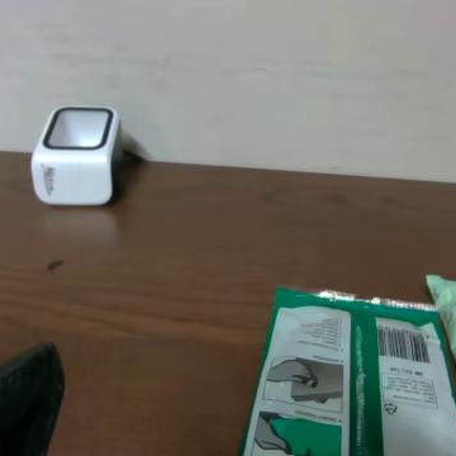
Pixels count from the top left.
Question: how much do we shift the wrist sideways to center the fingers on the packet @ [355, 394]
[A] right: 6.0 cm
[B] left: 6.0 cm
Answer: A

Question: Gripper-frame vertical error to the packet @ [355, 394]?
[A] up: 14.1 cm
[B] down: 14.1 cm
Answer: B

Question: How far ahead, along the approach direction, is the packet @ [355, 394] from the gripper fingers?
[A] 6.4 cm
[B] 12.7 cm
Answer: B

